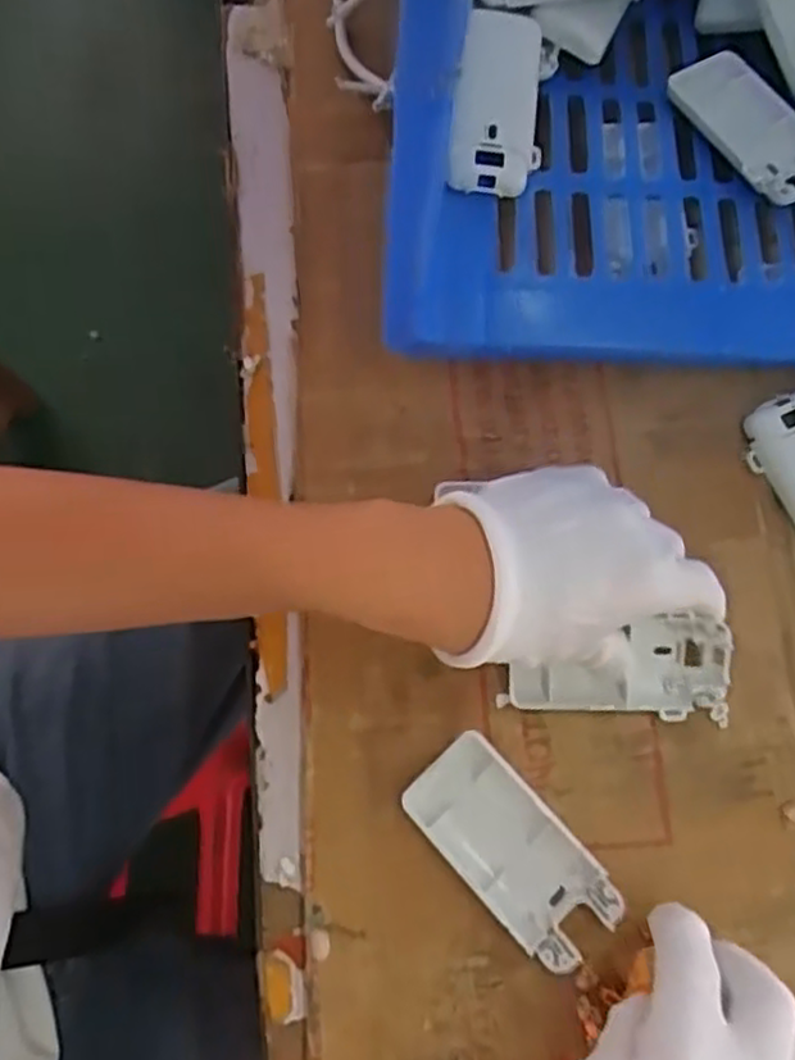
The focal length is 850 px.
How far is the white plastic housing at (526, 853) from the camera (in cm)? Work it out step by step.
Edges: (414, 778), (582, 963)
Actual size ≈ 10.6 cm
Size in pixels = √((582 - 414)² + (963 - 778)²) = 250 px
Depth = focal length × actual size / size in pixels = 850 × 10.6 / 250 = 36.0 cm
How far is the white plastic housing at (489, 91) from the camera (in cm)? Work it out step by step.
Edges: (508, 12), (489, 195)
Actual size ≈ 9.3 cm
Size in pixels = √((508 - 489)² + (195 - 12)²) = 184 px
Depth = focal length × actual size / size in pixels = 850 × 9.3 / 184 = 43.0 cm
